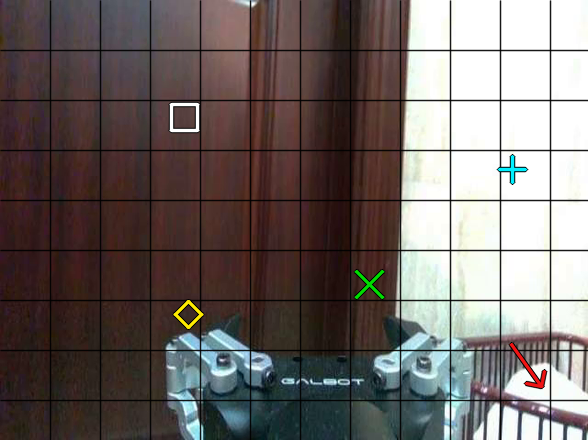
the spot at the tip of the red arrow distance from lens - 49.6 centimetres
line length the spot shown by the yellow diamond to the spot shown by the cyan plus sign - 61.1 centimetres
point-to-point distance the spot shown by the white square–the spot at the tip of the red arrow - 67.7 centimetres
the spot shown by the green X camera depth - 46.9 centimetres
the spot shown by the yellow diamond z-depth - 51.4 centimetres
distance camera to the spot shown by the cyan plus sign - 55.3 centimetres
